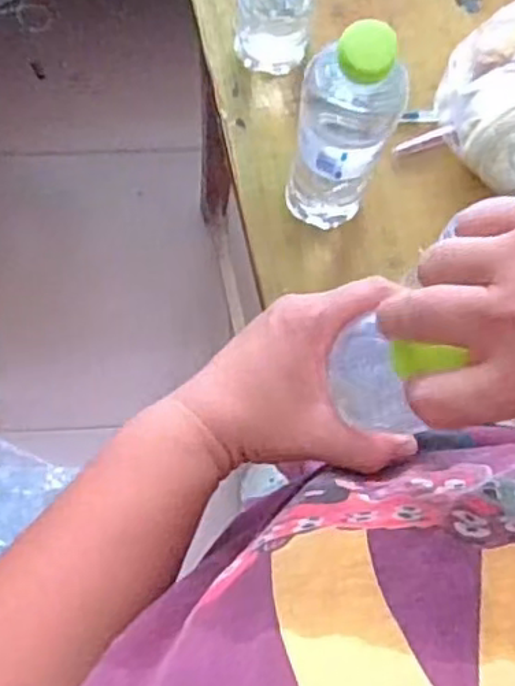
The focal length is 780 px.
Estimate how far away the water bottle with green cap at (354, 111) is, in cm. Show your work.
Edge pixels: (366, 19), (333, 228)
True size ≈ 14.2 cm
Size in the image = sqrt((366 - 333)^2 + (228 - 19)^2) = 212 px
Depth = focal length * true size / size in the image = 780 * 14.2 / 212 = 52.2 cm
